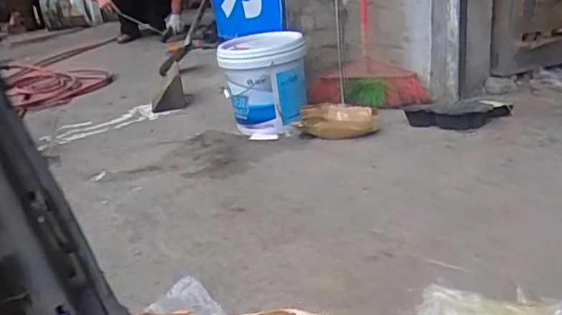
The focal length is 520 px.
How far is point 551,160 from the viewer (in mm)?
1176

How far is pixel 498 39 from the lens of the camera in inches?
61.44

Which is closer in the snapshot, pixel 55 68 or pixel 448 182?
pixel 448 182

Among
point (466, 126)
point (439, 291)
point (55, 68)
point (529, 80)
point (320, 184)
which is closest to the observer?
point (439, 291)

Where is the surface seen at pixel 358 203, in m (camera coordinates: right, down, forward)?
(0.170, 0.101, 1.139)

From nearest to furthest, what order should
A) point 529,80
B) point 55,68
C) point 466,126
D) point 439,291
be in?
point 439,291
point 466,126
point 529,80
point 55,68

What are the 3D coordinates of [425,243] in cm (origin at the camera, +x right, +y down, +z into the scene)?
(26.5, 15.9, 95.8)

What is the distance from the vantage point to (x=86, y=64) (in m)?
2.695

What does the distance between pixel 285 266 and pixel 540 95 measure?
1044 mm

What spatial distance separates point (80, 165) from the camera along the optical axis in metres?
1.518

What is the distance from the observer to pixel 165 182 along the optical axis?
4.438 ft

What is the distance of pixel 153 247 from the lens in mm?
1058

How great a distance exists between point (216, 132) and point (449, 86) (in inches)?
28.99

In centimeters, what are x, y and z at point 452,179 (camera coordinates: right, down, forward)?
(38.1, 4.9, 115.8)

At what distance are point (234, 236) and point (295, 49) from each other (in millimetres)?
639

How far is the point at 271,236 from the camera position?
1052mm

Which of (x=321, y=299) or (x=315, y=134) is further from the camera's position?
(x=315, y=134)

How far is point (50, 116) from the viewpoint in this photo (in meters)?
2.018

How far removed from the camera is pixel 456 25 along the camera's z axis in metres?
1.438

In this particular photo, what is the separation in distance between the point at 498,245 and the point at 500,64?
865mm

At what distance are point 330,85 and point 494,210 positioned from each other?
788 mm

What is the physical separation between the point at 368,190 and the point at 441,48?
21.14 inches

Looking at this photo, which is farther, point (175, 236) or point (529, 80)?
point (529, 80)
